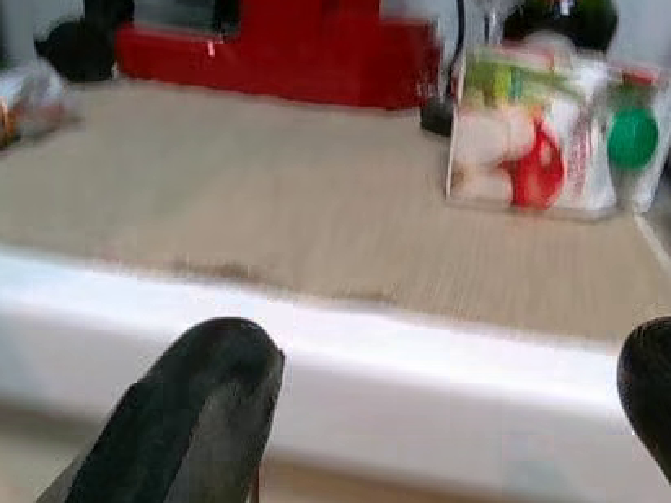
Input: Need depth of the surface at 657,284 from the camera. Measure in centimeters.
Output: 23.5
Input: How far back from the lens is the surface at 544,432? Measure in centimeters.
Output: 16.8
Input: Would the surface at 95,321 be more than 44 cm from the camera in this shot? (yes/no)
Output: No
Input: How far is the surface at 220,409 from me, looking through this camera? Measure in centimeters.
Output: 7.6
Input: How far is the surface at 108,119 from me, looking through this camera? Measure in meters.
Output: 0.413
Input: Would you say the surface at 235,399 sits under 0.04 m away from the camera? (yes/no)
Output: No
